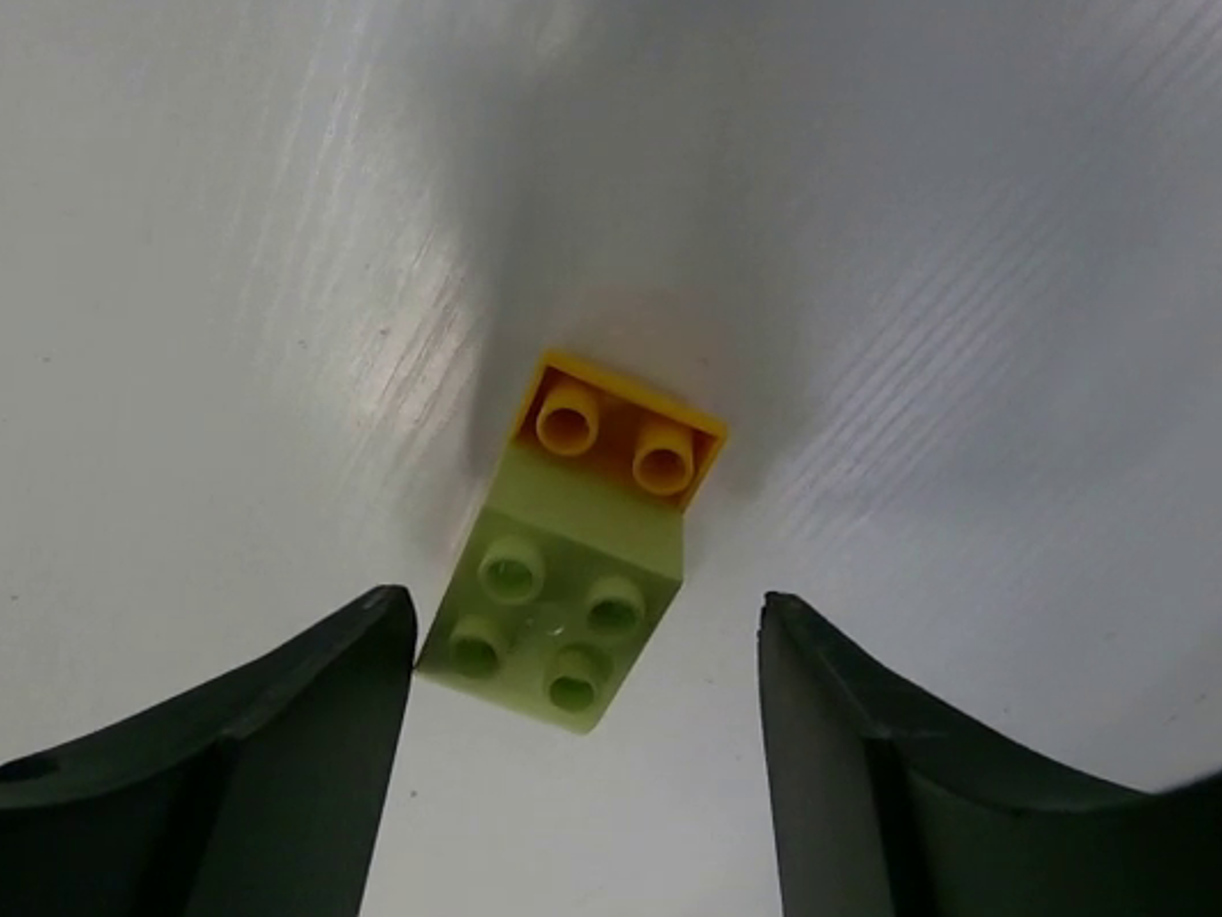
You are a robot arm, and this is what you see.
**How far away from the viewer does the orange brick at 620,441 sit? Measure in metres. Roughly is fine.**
That's 0.14 m.

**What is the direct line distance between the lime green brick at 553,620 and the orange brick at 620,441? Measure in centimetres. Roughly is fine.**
Straight line: 3 cm.

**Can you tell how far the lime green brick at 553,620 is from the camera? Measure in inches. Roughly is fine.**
Roughly 5 in from the viewpoint.

